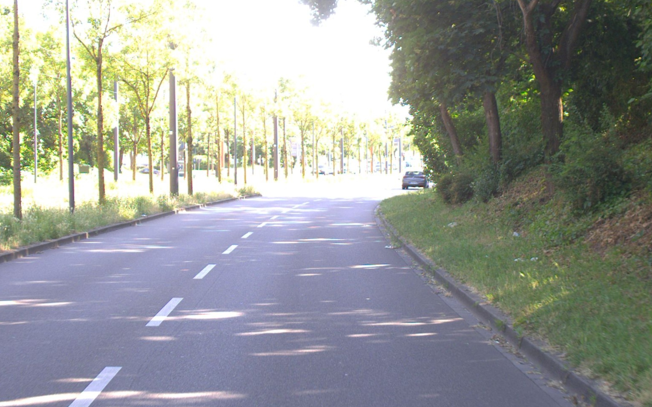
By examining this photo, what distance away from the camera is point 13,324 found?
555 inches

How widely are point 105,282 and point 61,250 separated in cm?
752

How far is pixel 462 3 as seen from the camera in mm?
24332

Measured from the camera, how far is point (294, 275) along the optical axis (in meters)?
21.2

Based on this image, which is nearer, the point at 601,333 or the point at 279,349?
the point at 601,333

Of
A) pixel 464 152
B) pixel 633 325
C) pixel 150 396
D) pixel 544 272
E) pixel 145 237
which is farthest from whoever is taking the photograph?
pixel 464 152

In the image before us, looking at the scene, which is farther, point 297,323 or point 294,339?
point 297,323

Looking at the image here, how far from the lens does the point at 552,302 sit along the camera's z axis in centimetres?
1393

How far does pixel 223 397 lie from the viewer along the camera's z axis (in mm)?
9955

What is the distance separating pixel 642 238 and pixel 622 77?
13.9 meters

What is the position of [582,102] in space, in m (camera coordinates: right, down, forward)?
(5.46, -2.15, 31.19)

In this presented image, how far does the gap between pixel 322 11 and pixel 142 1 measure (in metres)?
4.90

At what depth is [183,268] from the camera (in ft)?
73.1

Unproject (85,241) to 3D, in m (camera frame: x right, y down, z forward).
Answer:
(-4.83, 0.76, 29.23)

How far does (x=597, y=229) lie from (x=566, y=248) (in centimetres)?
49

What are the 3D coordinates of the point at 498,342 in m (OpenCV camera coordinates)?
(1.56, 1.25, 13.24)

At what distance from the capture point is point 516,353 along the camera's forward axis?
40.7 ft

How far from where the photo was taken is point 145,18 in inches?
1603

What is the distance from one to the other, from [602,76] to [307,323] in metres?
16.0

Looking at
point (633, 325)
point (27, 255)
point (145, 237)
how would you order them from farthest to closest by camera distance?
point (145, 237) → point (27, 255) → point (633, 325)

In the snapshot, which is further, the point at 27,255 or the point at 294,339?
the point at 27,255

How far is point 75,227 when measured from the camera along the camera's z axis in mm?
29548

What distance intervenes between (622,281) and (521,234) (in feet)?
29.5
